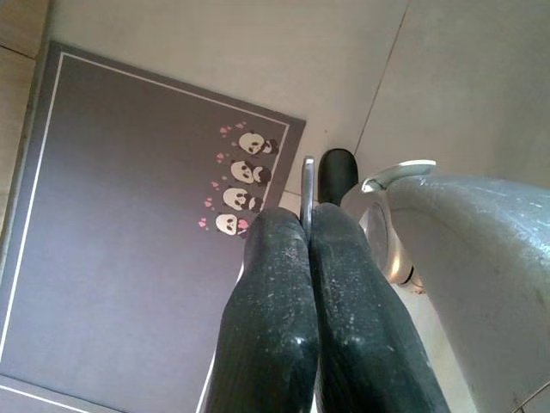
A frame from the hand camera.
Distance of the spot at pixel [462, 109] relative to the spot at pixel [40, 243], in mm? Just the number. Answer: 829
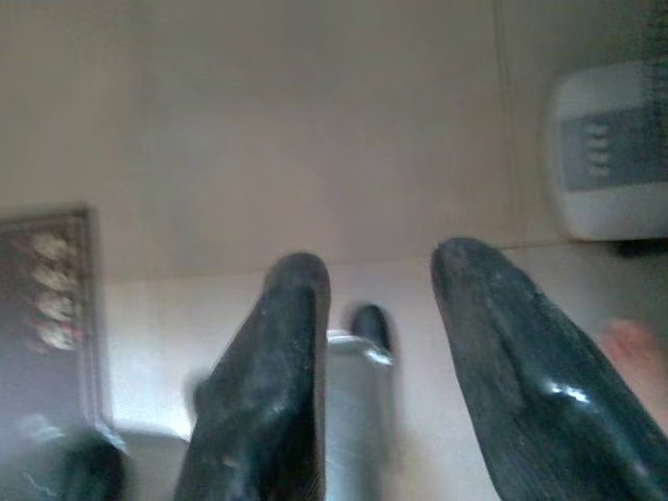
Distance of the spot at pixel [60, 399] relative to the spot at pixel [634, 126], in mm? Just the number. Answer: 999
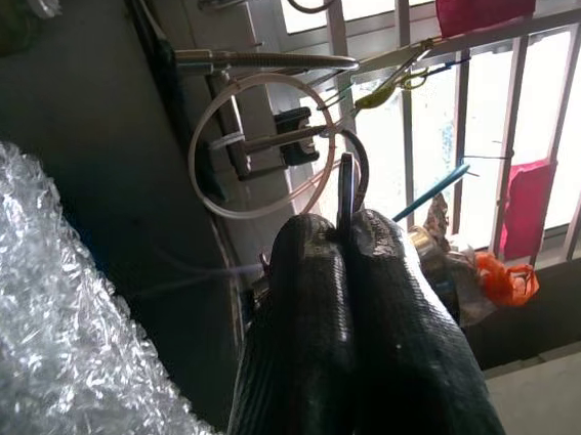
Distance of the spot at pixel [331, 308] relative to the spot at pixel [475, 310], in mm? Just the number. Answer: 681
